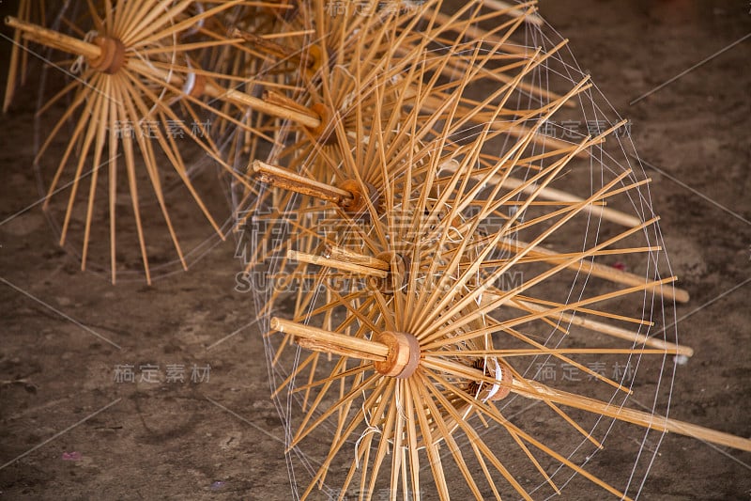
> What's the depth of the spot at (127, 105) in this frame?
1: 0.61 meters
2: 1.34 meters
2
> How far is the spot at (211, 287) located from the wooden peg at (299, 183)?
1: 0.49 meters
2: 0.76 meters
1
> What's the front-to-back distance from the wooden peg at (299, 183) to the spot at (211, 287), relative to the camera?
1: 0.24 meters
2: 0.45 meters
2
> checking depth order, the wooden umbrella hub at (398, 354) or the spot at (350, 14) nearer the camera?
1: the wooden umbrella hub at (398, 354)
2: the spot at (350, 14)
1
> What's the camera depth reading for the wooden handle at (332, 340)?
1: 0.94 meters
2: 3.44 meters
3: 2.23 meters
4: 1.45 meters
1
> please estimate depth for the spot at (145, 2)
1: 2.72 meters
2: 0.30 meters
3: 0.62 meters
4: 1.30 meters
4
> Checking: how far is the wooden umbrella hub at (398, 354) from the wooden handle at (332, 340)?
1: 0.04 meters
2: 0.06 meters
2
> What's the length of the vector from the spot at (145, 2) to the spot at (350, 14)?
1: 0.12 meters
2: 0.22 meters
2
